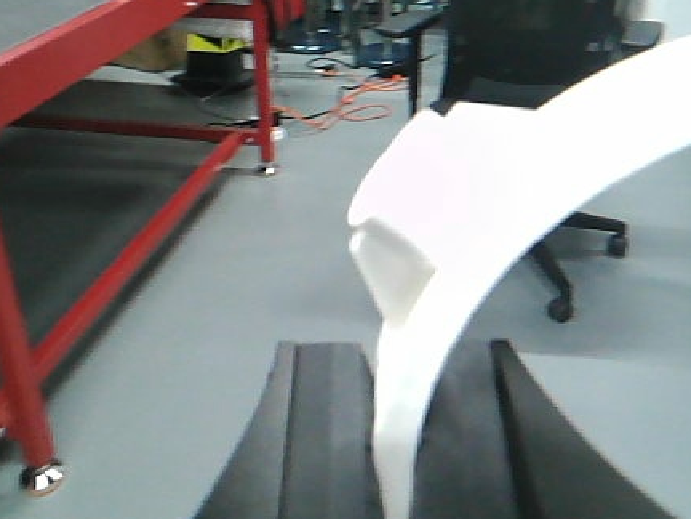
Question: From the viewpoint of this shot, is the surface at (205, 417) under 2.4 metres away? True or false?
Answer: true

Question: Depth to the surface at (685, 329), please.
Answer: 1.85 metres

Question: Distance from camera to the surface at (677, 202): does it exceed 5.5 metres? True or false?
Answer: false

Question: distance camera the surface at (186, 354)
Answer: 1.89 metres

Question: Between the surface at (130, 460) and the surface at (47, 79), which is at greater depth?
Answer: the surface at (130, 460)

Question: Give the depth of the surface at (687, 335) relative to the camera.
Answer: 1.82 metres

